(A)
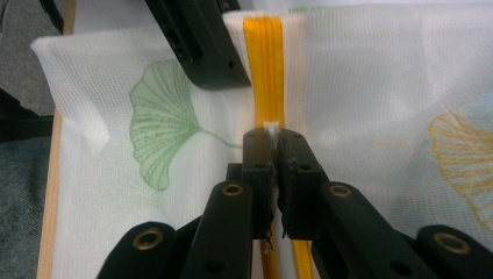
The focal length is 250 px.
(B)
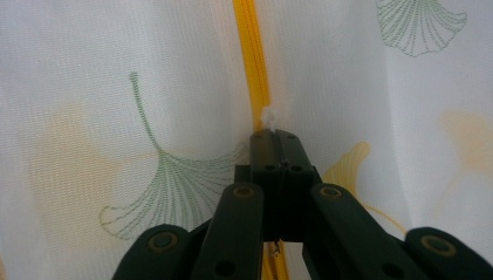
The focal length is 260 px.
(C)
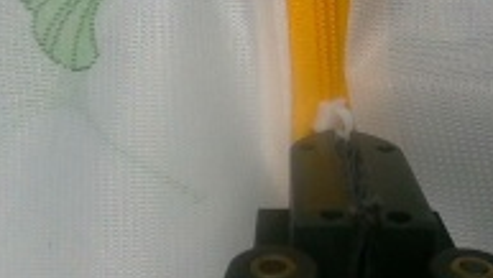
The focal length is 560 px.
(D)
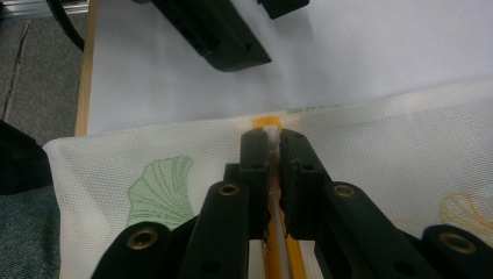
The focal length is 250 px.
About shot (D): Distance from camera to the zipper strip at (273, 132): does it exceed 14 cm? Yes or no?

no

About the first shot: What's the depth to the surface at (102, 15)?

It's 13.7 cm away.

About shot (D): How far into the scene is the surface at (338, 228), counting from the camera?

The surface at (338, 228) sits about 5.8 cm away.

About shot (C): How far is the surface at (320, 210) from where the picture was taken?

Its depth is about 7.5 cm.

